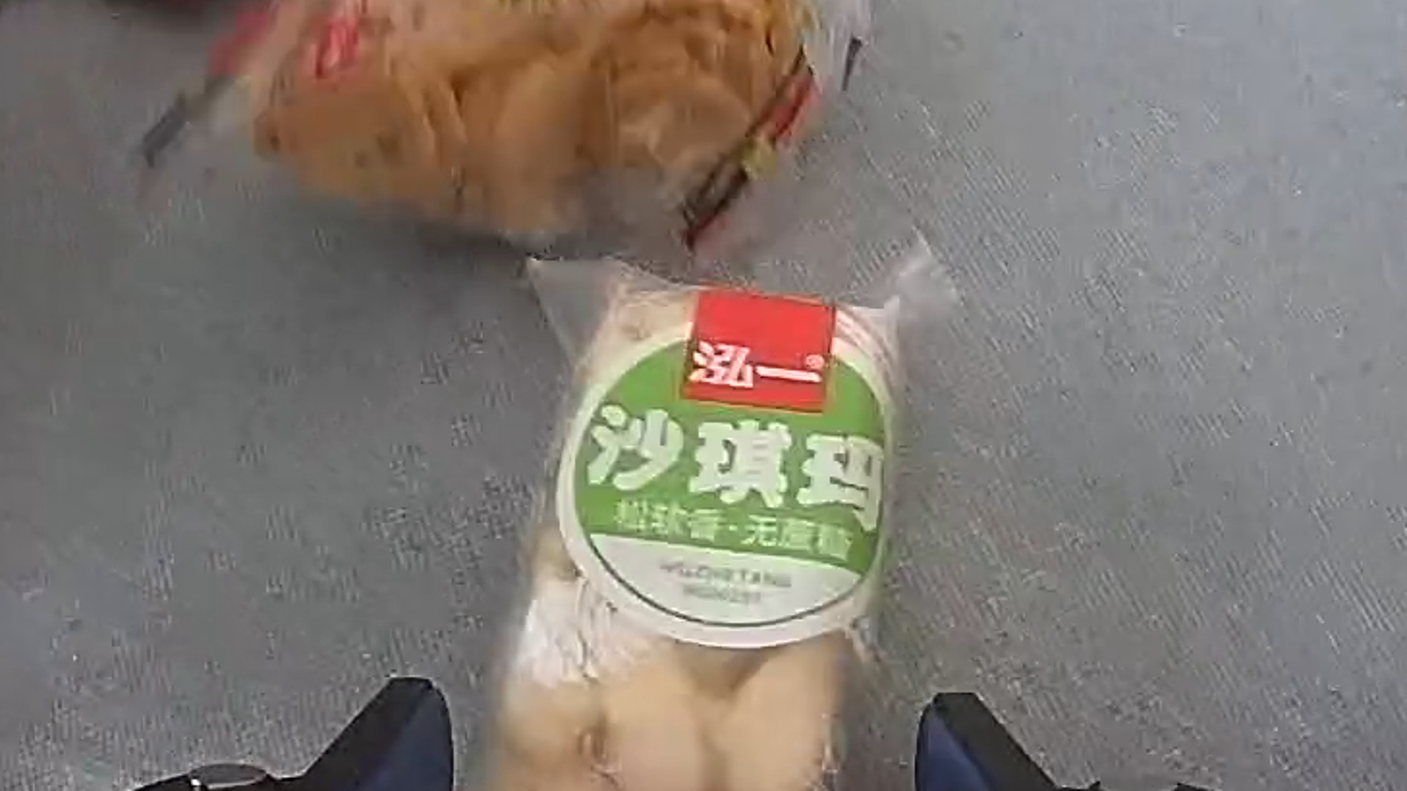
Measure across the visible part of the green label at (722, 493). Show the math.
Actual span ≈ 3.3 cm
Edge pixels: (561, 479), (884, 507)
Span in pixels = sqrt((884 - 561)^2 + (507 - 479)^2) = 324 px
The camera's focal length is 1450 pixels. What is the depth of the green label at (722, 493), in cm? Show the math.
Depth = focal length * actual span / span in pixels = 1450 * 3.3 / 324 = 14.8 cm
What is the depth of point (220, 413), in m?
0.208
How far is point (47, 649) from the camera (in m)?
0.191
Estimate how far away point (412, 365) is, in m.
0.208
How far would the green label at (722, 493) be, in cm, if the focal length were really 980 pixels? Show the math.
Depth = focal length * actual span / span in pixels = 980 * 3.3 / 324 = 10.0 cm
